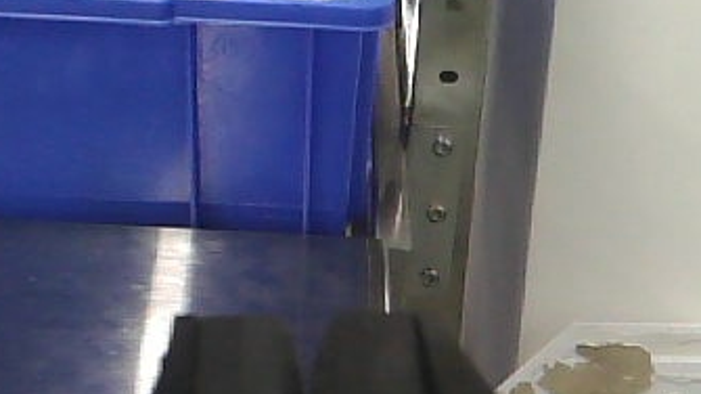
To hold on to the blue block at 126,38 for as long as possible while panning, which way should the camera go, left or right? left
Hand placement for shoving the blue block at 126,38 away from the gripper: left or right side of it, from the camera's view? right
